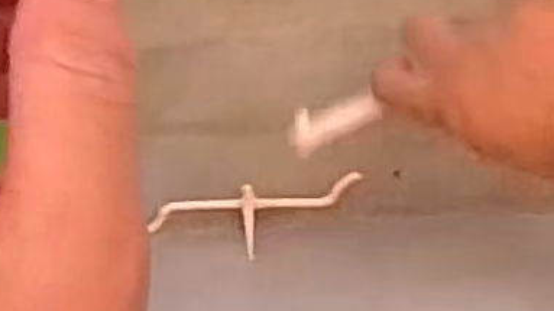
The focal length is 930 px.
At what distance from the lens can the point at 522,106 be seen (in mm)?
445

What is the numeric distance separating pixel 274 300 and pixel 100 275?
0.352 meters

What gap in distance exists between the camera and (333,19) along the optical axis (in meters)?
0.652

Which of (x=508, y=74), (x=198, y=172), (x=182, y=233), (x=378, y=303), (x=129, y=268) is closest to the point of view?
(x=129, y=268)

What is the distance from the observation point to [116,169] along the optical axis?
146 millimetres

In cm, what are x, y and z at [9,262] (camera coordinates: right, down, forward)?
(-3.9, 1.6, 13.4)

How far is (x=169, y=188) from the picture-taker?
0.696 metres

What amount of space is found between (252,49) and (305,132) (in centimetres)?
15.4

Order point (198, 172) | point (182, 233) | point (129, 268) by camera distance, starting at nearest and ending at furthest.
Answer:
point (129, 268) < point (182, 233) < point (198, 172)

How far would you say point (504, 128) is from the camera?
0.447 meters

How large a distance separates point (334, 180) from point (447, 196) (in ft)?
0.242

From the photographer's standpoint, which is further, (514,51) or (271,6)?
(271,6)

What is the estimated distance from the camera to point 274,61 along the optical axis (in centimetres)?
66.7

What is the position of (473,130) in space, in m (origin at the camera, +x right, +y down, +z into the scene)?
(0.091, -0.012, 0.450)

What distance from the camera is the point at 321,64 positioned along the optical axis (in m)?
0.667

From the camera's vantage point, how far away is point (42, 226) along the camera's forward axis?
13.8 centimetres

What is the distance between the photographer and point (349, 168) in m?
0.636

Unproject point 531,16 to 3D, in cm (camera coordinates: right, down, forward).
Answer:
(11.7, -6.4, 44.7)

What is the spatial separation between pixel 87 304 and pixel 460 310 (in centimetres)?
37.1

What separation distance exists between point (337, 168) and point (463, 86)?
200 mm

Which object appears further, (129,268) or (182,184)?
(182,184)

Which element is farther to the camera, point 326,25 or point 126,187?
point 326,25

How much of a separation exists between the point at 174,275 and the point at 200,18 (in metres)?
0.214
